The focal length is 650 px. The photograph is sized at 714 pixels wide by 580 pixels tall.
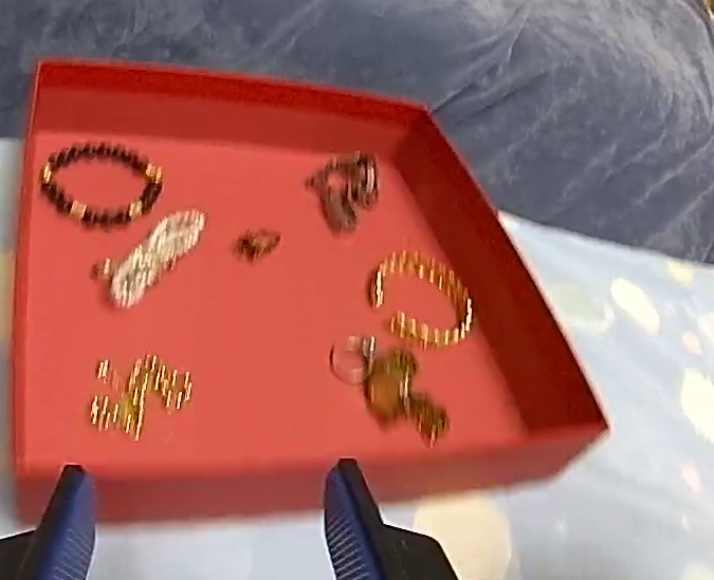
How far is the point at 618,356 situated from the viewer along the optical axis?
15.64 inches

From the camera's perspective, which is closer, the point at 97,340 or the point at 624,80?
the point at 97,340

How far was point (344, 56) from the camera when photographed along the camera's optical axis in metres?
0.769

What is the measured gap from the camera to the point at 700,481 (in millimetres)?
355

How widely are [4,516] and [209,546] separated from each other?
0.247ft

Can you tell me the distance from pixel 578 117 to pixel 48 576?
0.972 meters

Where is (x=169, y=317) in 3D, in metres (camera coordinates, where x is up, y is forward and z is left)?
(-0.012, 0.286, 0.084)

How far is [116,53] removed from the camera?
2.243ft

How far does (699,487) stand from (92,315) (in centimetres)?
35.6

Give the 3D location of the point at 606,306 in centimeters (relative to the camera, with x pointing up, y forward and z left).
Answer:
(-1.0, 43.2, -17.4)

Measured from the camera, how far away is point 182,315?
29.0cm

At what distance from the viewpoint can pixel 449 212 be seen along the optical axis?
389 mm

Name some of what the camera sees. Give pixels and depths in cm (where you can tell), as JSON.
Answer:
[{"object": "dark bead bracelet", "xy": [102, 188]}, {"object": "pearl bracelet", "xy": [154, 257]}, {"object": "gold chain", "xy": [135, 392]}, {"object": "gold bangle", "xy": [424, 299]}, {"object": "small earring", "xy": [258, 243], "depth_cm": 33.7}, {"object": "watch", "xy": [345, 188], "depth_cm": 39.7}]

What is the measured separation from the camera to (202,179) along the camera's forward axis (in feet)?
1.178

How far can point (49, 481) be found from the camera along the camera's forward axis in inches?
6.67

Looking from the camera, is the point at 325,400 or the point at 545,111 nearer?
the point at 325,400

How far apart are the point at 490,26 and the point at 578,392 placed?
26.92 inches

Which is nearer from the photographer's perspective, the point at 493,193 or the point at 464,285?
the point at 464,285
